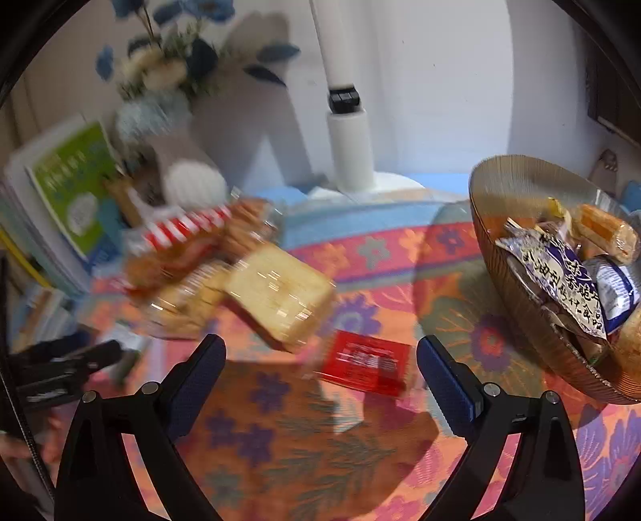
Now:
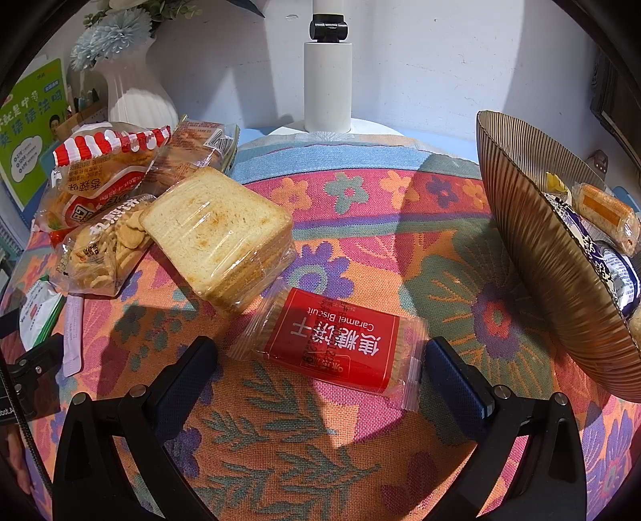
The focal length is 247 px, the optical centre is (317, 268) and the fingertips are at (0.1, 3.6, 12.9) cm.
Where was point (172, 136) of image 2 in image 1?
[231, 211]
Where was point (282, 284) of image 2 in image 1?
[330, 327]
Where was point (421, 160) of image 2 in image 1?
[432, 215]
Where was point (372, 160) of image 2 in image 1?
[392, 221]
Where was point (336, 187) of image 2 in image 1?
[366, 248]
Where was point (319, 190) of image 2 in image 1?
[352, 252]
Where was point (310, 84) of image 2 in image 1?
[338, 153]
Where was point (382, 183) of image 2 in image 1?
[401, 242]
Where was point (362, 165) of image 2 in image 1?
[385, 227]
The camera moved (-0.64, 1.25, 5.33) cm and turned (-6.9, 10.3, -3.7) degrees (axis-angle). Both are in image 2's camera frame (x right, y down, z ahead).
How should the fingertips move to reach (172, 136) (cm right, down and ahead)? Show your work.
Match in image 1: (231, 211)
Lens distortion: too large to triangulate
Estimated depth: about 15.8 cm
Right of the camera: about -12.1 cm
Down from the camera: about -11.0 cm
Offset = (right, down, depth) - fingertips = (-12.1, -11.0, 15.8) - (0.1, 3.6, 12.9) = (-12.2, -14.6, 2.9) cm
Would closing now pinch that exact spot? no
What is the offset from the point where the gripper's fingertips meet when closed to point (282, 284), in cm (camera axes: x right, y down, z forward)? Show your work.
Match in image 1: (330, 327)
Lens distortion: too large to triangulate
Estimated depth: about 12.5 cm
Right of the camera = (x - centre x) * depth / focal length = (282 - 317) * 12.5 / 247 = -1.8 cm
Down from the camera = (y - centre y) * depth / focal length = (284 - 268) * 12.5 / 247 = 0.8 cm
Offset = (right, down, depth) - fingertips = (-1.8, 0.8, 12.5) - (0.1, 3.6, 12.9) = (-1.9, -2.8, -0.4) cm
Would closing now pinch that exact spot? no
